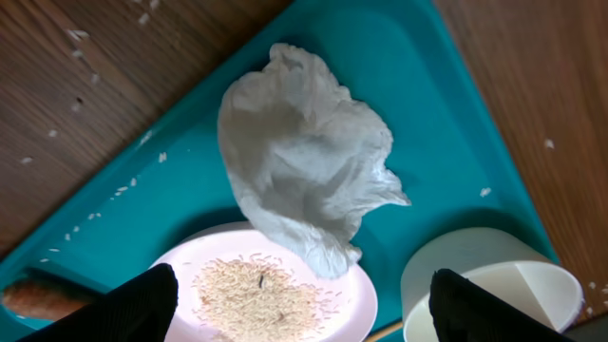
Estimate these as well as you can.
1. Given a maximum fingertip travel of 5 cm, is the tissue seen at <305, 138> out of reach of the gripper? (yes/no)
Yes.
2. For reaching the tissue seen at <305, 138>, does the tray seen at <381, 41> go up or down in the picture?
Down.
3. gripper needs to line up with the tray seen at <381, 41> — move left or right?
Right.
